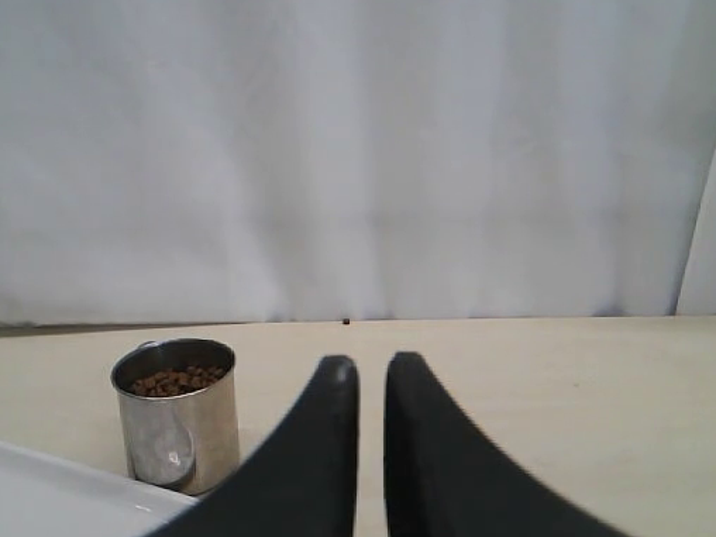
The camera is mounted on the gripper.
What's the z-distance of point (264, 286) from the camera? Somewhere near 72.3 centimetres.
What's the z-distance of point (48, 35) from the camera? Somewhere near 62.5 centimetres.
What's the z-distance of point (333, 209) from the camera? Somewhere near 69.5 centimetres.
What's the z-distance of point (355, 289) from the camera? Somewhere near 72.8 centimetres.
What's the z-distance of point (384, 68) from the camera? Somewhere near 64.4 centimetres.
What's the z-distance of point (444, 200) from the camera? Somewhere near 69.4 centimetres.
